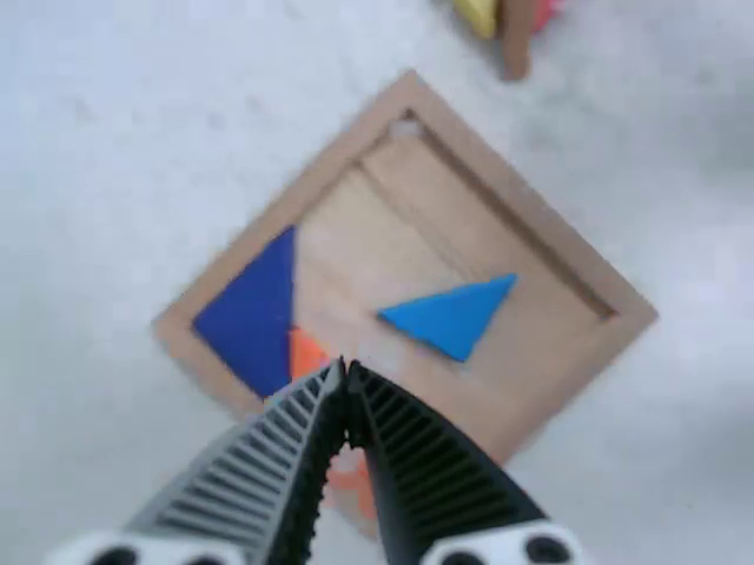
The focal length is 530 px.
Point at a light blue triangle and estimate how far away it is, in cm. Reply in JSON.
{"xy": [449, 320], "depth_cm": 17.1}
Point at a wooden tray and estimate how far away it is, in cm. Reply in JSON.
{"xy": [407, 211], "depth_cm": 16.8}
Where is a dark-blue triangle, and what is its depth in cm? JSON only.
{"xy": [244, 324], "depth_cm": 17.6}
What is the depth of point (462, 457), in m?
0.10
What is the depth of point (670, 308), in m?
0.17
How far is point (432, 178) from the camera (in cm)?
16.6
